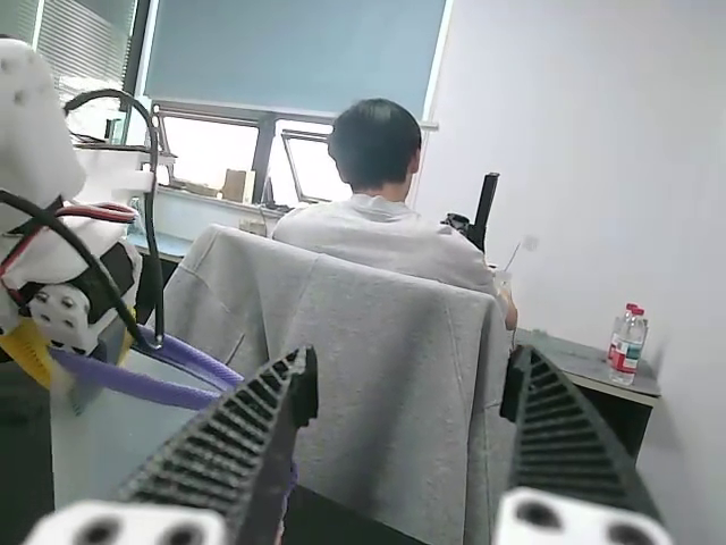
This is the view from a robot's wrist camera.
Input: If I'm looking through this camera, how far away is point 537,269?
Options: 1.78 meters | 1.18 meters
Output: 1.78 meters
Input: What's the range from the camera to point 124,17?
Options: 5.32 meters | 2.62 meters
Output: 2.62 meters
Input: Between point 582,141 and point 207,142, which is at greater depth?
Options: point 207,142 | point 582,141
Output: point 207,142
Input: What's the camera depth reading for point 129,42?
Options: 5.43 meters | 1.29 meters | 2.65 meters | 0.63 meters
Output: 2.65 meters
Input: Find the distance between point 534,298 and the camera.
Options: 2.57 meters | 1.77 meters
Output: 1.77 meters
